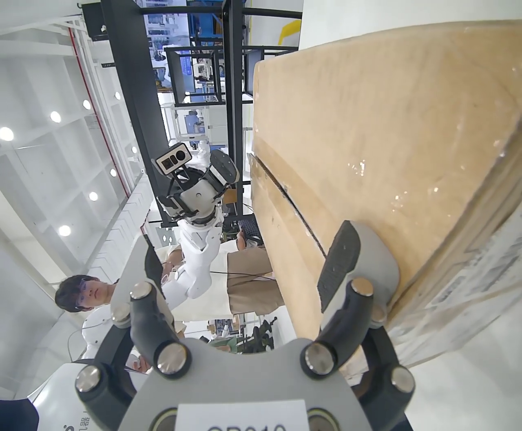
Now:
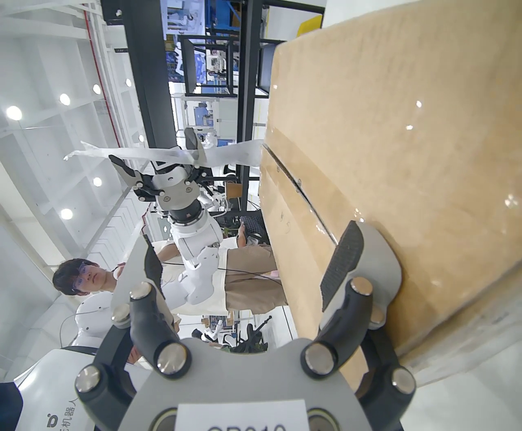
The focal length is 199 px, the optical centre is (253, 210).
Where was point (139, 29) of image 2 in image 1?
[125, 46]
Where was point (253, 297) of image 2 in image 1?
[256, 299]
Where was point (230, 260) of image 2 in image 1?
[230, 263]
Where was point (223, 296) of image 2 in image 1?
[227, 300]
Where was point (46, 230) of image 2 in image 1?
[45, 249]
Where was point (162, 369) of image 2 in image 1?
on the gripper
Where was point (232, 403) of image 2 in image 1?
on the gripper
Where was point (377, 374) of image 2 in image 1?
on the gripper
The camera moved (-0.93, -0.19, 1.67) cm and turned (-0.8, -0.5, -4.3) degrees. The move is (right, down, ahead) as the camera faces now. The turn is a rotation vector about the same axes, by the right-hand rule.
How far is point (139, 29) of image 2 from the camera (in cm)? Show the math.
Same point in image 1: (125, 46)
Lens distortion: too large to triangulate
Depth ≈ 51.7 cm
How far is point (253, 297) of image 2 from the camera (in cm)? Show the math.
Same point in image 1: (256, 299)
Lens distortion: small
With the camera's turn undone = (256, 299) rotated by (0.8, 0.5, 4.3) degrees = (251, 296)
Shift in x = 251 − 253 = -2 px, too small to triangulate
Depth ≈ 96.0 cm
